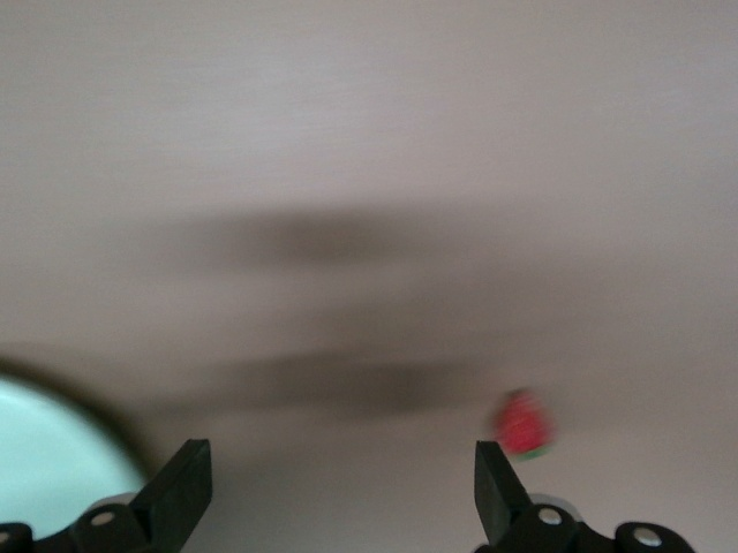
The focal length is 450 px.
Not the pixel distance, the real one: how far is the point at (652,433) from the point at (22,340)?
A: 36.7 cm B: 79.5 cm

A

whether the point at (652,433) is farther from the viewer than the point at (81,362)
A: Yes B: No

A

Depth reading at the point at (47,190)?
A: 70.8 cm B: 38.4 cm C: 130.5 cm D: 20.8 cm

D

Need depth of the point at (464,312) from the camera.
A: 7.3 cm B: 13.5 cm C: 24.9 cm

C

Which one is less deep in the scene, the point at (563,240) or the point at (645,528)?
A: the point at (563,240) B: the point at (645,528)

B

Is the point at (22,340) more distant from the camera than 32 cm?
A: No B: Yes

A

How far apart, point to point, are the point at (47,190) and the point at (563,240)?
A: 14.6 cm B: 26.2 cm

B

